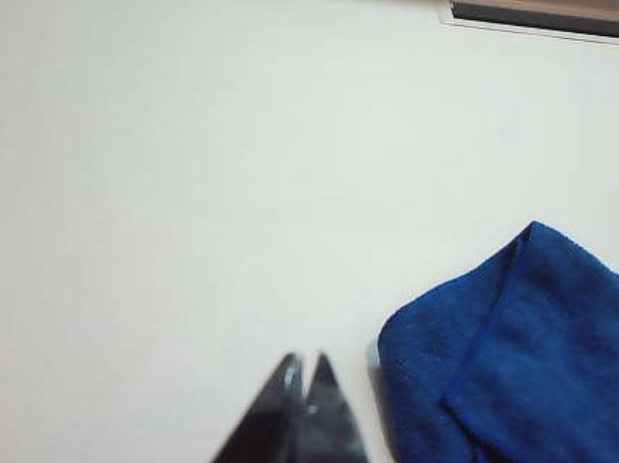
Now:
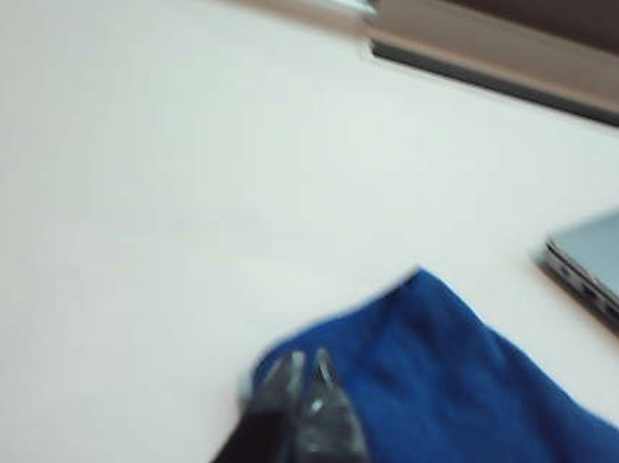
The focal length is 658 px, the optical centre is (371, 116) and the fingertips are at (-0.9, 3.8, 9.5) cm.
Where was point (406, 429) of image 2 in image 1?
[544, 385]
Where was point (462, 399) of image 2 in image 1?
[600, 351]
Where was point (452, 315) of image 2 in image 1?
[577, 266]
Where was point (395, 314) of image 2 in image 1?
[515, 271]
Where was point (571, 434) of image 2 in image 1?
out of view
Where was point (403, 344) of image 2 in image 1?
[528, 301]
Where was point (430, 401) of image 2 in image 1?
[566, 355]
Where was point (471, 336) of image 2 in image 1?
[601, 285]
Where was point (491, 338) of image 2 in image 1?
out of view
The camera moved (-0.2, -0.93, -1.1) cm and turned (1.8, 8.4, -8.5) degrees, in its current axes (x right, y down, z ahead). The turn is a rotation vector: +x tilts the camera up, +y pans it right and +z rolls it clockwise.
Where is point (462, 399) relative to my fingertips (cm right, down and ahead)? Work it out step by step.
Same point in image 1: (600, 351)
Lens distortion: small
Without the rotation = (600, 351) rotated by (-1.8, -8.4, 8.5) degrees = (462, 389)
Parallax in y = 389 − 399 = -10 px
Pixels from centre = 389 − 116 = 273 px
Depth = (focal length × move down − pixels from centre × move ahead) ÷ parallax = (658 × (-0.93) − 273 × (-1.1)) ÷ (-10) = (-611.94 − (-300.3)) ÷ (-10) = -311.64 ÷ (-10) = 31.2 cm
Right of the camera = (x − centre x) × depth ÷ focal length = (462 − 371) × 31.2 ÷ 658 = 4.3 cm
Down from the camera = (y − centre y) × depth ÷ focal length = (399 − 116) × 31.2 ÷ 658 = 13.4 cm
From the fingertips = (right, down, depth) − fingertips = (4.3, 13.4, 31.2) − (-0.9, 3.8, 9.5) = (5.2, 9.6, 21.7) cm
Between the fingers? no
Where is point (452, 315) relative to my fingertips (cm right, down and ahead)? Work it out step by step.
Same point in image 1: (577, 266)
Lens distortion: small, but the parallax is too slight for a reliable depth
Depth by eye ≈ 34.0 cm
Right of the camera = (x − centre x) × depth ÷ focal length = (452 − 371) × 34.0 ÷ 658 = 4.2 cm
Down from the camera = (y − centre y) × depth ÷ focal length = (315 − 116) × 34.0 ÷ 658 = 10.3 cm
From the fingertips = (right, down, depth) − fingertips = (4.2, 10.3, 34.0) − (-0.9, 3.8, 9.5) = (5.1, 6.5, 24.5) cm
Between the fingers? no
